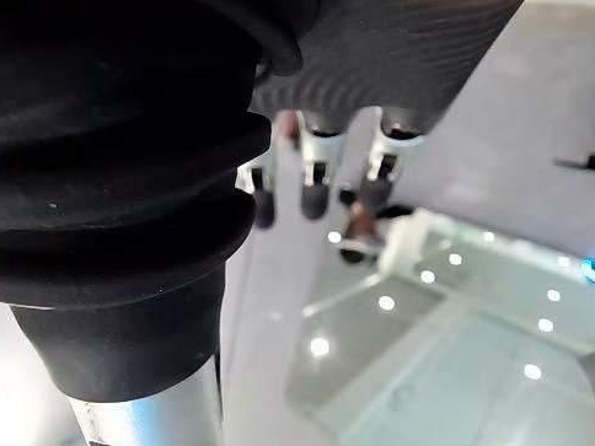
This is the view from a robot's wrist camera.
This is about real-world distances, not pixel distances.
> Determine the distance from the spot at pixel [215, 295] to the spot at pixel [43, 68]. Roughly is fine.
about 54 mm
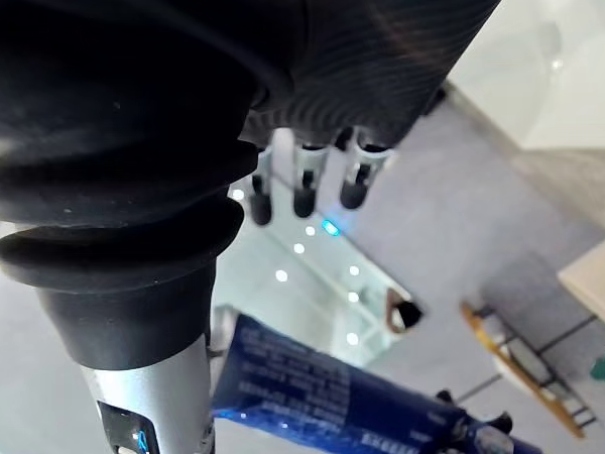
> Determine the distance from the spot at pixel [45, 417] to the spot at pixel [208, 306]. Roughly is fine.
about 1324 mm
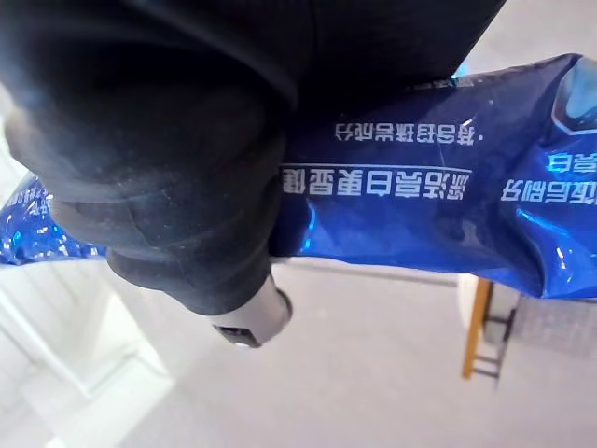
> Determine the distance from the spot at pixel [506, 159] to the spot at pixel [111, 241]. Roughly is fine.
about 109 mm
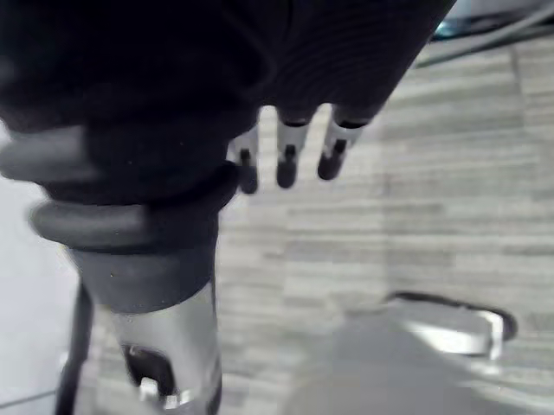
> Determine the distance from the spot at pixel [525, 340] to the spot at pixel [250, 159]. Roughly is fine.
about 580 mm
